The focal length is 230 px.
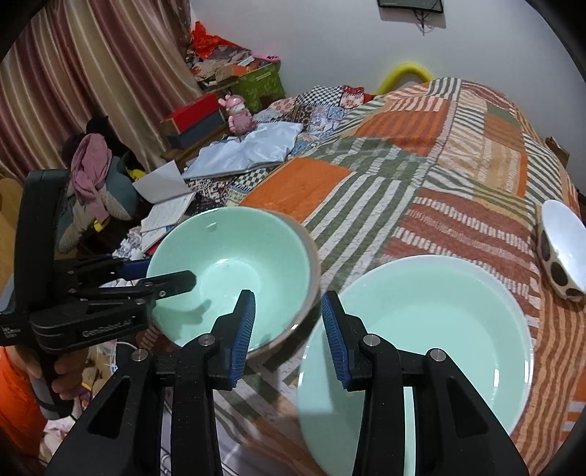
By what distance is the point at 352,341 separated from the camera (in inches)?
2.95

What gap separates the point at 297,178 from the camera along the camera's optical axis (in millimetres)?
339

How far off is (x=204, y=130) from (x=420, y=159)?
980mm

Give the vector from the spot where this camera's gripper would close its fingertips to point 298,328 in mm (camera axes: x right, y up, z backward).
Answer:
(9, -38, -59)

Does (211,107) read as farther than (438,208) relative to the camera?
Yes

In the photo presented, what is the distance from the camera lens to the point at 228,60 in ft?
4.39

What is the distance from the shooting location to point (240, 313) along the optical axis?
8.5 centimetres

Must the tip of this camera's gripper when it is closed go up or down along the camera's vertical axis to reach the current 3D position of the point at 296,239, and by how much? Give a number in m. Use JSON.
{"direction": "up", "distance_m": 0.039}

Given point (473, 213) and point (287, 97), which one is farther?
point (287, 97)

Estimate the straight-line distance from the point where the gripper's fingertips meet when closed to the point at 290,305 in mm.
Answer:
9

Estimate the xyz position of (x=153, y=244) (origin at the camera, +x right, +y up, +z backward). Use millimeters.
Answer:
(-396, -2, -594)

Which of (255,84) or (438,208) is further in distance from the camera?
(255,84)

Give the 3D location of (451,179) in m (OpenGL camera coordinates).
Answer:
(0.242, 0.093, -0.258)

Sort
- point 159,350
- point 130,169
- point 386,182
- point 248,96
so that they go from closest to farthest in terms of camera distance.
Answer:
point 159,350 → point 386,182 → point 130,169 → point 248,96

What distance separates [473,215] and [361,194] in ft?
0.50

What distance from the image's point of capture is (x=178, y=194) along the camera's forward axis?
0.68 meters

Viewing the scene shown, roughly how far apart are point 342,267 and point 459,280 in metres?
0.11

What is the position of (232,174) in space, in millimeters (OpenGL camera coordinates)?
(-171, 218, -679)

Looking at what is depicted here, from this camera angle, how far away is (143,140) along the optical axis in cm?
121.2

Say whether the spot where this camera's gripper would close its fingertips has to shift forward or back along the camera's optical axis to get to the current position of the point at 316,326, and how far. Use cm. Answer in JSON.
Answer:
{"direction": "forward", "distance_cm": 3.2}

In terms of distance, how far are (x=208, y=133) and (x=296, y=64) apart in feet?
3.23

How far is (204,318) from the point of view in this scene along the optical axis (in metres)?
0.15

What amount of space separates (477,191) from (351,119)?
41.3 cm

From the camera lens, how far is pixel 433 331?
0.458 feet

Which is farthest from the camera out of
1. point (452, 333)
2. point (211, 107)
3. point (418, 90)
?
point (211, 107)

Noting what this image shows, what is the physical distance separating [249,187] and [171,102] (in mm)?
1288

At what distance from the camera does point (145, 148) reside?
124.3cm
